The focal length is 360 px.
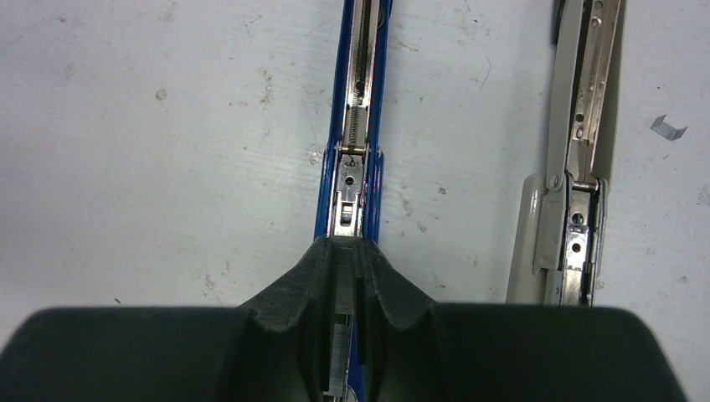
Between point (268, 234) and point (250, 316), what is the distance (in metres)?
0.161

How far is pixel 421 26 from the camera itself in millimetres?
203

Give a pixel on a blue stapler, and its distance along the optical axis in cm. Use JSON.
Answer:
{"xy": [373, 100], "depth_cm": 17.6}

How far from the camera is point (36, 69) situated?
0.209 m

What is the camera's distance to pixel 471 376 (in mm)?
30

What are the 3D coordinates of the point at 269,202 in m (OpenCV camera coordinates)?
(-0.045, 0.001, 0.198)

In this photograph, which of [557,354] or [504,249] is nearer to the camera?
[557,354]

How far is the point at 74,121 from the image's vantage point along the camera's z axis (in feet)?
0.676

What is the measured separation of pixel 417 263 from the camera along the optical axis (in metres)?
0.192

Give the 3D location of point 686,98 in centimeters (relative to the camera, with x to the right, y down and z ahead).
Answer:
(18.0, -5.5, 19.3)

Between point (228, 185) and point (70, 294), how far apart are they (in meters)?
0.106

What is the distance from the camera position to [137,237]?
199 millimetres

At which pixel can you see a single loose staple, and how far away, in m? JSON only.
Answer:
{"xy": [667, 127], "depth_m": 0.192}

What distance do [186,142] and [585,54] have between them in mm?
210

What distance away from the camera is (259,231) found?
197 millimetres

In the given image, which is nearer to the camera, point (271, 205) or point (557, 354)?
point (557, 354)

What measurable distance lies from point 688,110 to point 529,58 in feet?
0.291

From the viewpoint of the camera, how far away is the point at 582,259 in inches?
6.44
